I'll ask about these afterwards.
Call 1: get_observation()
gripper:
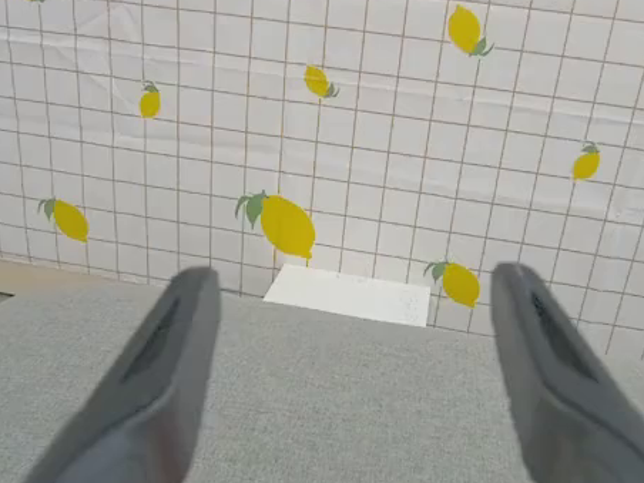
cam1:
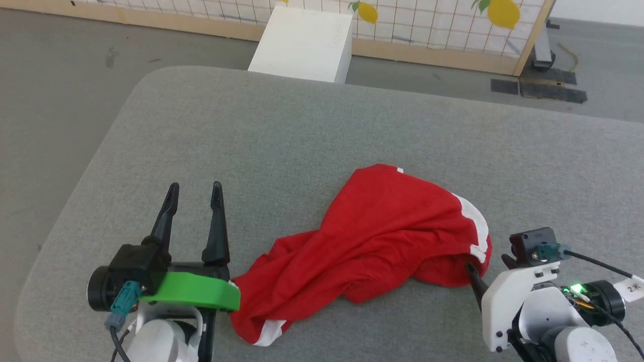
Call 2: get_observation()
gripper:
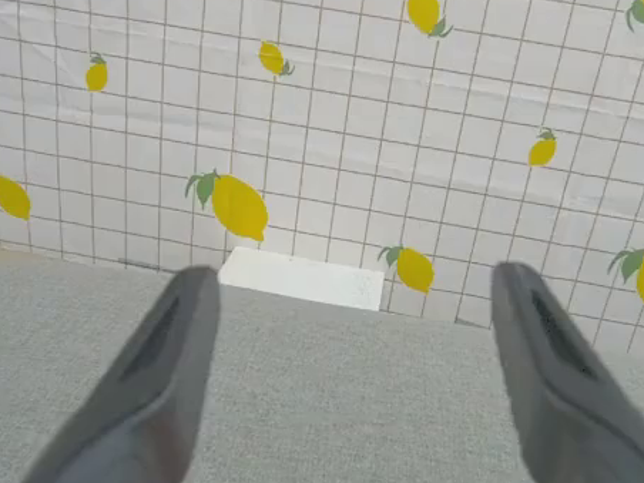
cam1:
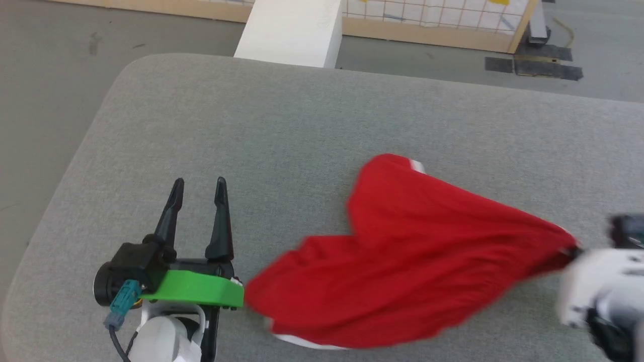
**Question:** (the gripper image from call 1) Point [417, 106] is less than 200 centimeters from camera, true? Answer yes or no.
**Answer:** Yes

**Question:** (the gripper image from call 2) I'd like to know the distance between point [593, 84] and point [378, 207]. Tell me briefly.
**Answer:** As the crow flies, point [593, 84] to point [378, 207] is 31.0 centimeters.

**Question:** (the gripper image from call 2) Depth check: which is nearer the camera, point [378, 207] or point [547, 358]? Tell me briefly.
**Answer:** Looking at point [378, 207] and point [547, 358], the camera sits closer to point [547, 358].

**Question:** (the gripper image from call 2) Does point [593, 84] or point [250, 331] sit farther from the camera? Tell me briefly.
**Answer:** Of point [593, 84] and point [250, 331], the one farther from the camera is point [593, 84].

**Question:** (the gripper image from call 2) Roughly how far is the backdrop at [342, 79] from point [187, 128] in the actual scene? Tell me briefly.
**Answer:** As the crow flies, the backdrop at [342, 79] to point [187, 128] is 22.2 centimeters.

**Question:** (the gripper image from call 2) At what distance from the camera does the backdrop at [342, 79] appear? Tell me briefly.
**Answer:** The backdrop at [342, 79] sits 88.2 centimeters from the camera.

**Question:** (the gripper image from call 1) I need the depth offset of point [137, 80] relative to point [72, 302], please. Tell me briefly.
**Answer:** Measured from the camera, point [137, 80] sits behind point [72, 302] by 46.4 centimeters.

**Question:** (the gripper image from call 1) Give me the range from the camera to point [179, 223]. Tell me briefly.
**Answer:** The camera is separated from point [179, 223] by 103.6 centimeters.

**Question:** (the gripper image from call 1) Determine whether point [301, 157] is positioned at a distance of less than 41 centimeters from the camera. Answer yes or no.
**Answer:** No

